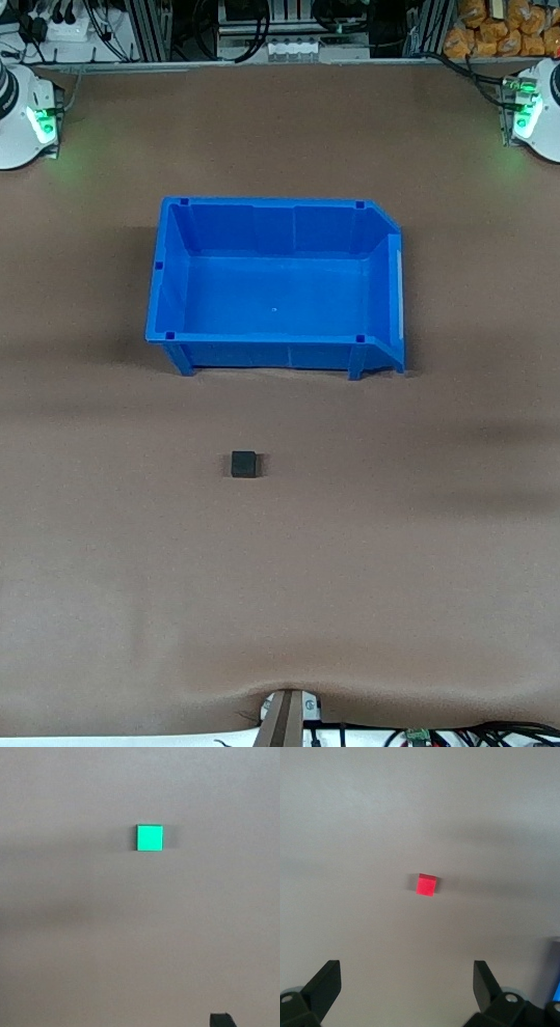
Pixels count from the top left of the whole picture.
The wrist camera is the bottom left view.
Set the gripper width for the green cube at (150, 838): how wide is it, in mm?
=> 37 mm
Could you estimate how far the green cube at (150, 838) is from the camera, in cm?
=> 56 cm
